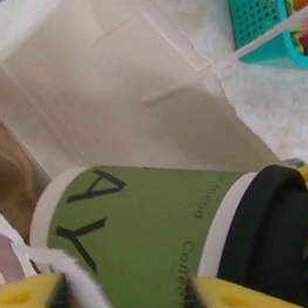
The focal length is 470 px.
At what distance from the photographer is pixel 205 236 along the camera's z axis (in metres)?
0.16

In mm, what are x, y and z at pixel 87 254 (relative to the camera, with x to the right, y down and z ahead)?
(-27, 41, 192)

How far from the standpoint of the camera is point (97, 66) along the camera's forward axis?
0.27m

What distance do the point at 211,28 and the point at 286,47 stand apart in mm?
119

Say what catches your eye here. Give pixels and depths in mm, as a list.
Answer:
- takeout coffee (154, 236): 175 mm

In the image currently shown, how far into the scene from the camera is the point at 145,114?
0.27m

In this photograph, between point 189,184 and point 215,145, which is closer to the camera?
point 189,184

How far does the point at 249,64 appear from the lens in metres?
0.67

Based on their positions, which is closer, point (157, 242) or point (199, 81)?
point (157, 242)

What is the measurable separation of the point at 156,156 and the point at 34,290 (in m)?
0.21

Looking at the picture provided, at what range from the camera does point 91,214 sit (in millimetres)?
197

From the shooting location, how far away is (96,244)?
0.19 metres

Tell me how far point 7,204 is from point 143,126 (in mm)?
175

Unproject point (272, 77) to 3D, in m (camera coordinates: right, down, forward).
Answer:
(0.174, -0.114, 0.695)

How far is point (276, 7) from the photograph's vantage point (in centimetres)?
55.7

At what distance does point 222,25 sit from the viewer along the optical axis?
2.118 feet

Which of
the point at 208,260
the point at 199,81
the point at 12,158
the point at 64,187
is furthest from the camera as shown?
the point at 12,158

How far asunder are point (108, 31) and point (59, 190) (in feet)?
0.29
